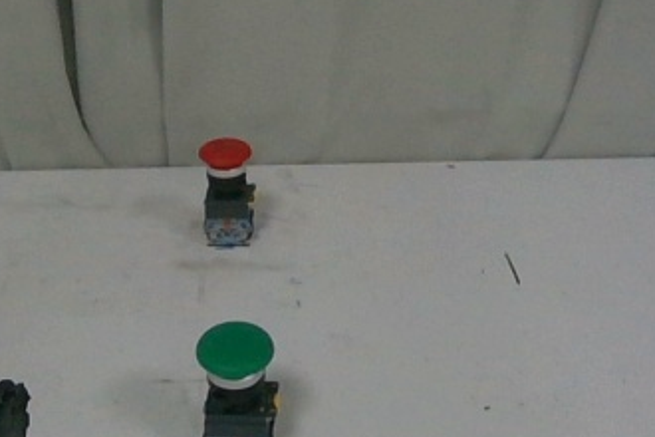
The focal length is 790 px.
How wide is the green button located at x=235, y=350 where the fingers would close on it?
Somewhere near 0.036 m.

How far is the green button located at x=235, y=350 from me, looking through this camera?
About 0.378 m.

